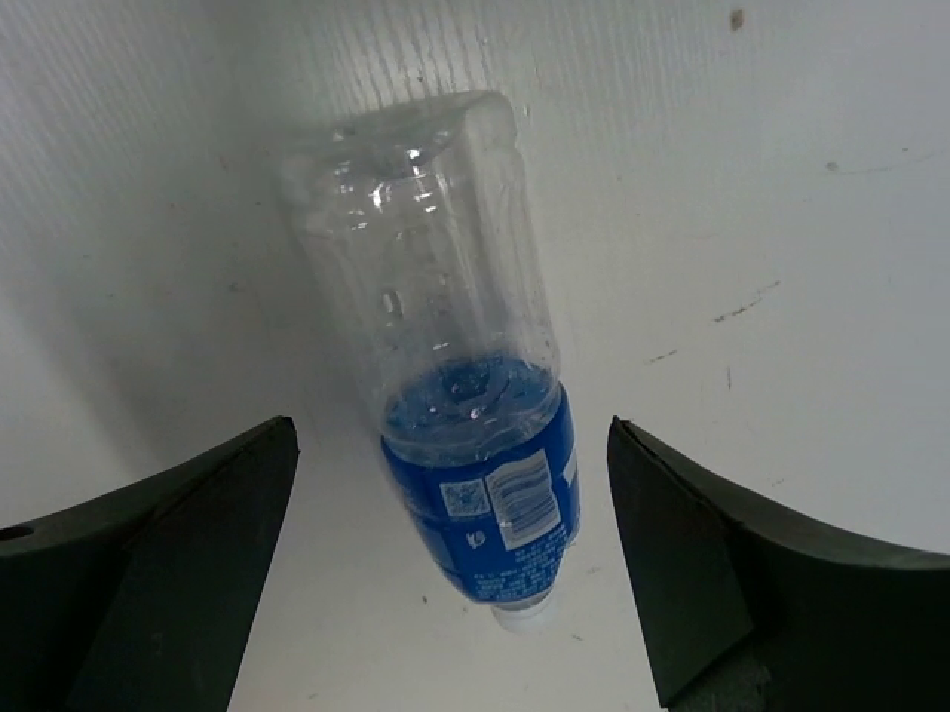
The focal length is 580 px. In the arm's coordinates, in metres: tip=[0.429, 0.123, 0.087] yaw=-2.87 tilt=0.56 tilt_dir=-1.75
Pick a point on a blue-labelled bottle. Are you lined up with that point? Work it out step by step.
Blue-labelled bottle: at (407, 200)
Where the gripper would land: (406, 334)
Gap right in the picture ≈ 0.001 m
Gap up in the picture ≈ 0.048 m
Picture right, in the arm's axes = (cos(yaw), sin(yaw)) = (cos(-2.87), sin(-2.87)) = (-0.963, -0.268)
Picture up, in the arm's axes = (-sin(yaw), cos(yaw)) = (0.268, -0.963)
Move = gap right · picture right + gap up · picture up = 0.001 · (-0.963, -0.268) + 0.048 · (0.268, -0.963) = (0.012, -0.046) m
Goal = tip + move = (0.429, 0.123) + (0.012, -0.046) = (0.441, 0.077) m
Distance to move = √(0.012² + (-0.046)²) = 0.048 m
Lined up (within 0.02 m)? 0.048 ≥ 0.02, so no
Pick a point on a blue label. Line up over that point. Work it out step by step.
Blue label: at (496, 519)
Where the gripper would land: (406, 334)
Gap right in the picture ≈ 0.017 m
Gap up in the picture ≈ -0.043 m
Picture right, in the arm's axes = (cos(yaw), sin(yaw)) = (cos(-2.87), sin(-2.87)) = (-0.963, -0.268)
Picture up, in the arm's axes = (-sin(yaw), cos(yaw)) = (0.268, -0.963)
Move = gap right · picture right + gap up · picture up = 0.017 · (-0.963, -0.268) + (-0.043) · (0.268, -0.963) = (-0.028, 0.037) m
Goal = tip + move = (0.429, 0.123) + (-0.028, 0.037) = (0.401, 0.160) m
Distance to move = √((-0.028)² + 0.037²) = 0.046 m
Lined up before the move (within 0.02 m)? 0.046 ≥ 0.02, so no
